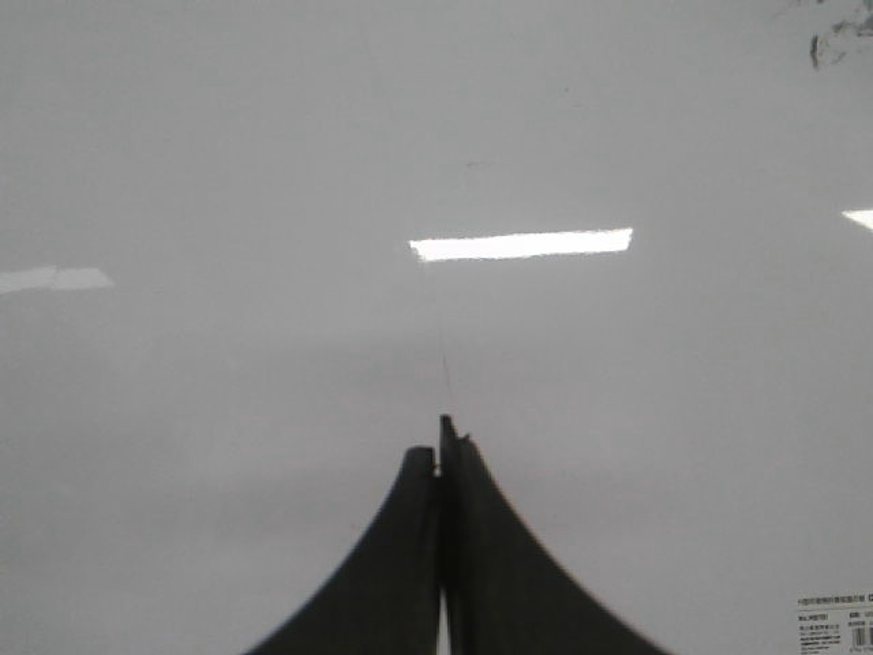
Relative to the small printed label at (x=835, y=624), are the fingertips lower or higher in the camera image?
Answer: Higher
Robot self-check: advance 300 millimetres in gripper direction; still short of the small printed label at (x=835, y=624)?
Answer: Nope
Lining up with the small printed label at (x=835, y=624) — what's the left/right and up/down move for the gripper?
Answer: 184 millimetres to the right, 176 millimetres down
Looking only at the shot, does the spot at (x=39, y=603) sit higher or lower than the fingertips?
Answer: Lower
